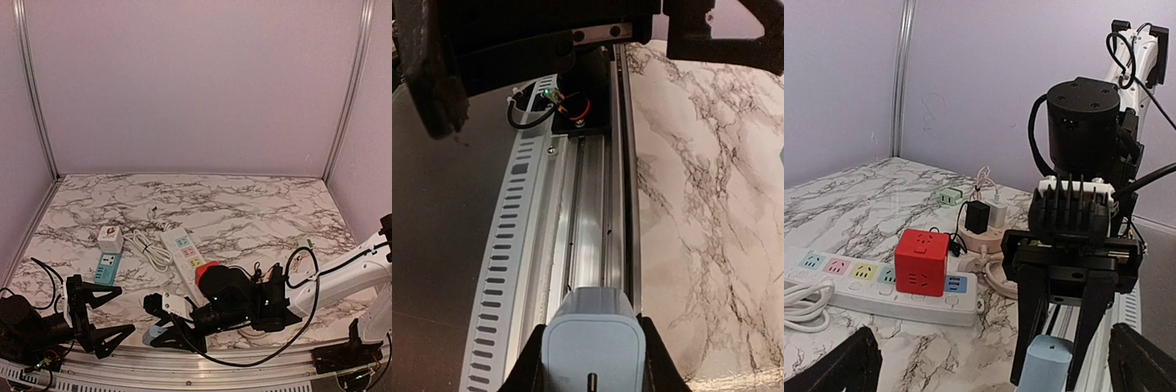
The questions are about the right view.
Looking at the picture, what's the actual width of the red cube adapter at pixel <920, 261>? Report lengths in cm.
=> Around 6.0 cm.
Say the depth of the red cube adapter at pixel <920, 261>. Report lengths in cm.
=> Around 29.9 cm.
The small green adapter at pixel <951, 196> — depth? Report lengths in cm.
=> Around 64.8 cm.
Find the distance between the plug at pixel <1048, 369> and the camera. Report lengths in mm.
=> Around 134 mm.
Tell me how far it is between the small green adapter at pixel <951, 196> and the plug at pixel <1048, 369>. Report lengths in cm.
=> Around 54.0 cm.
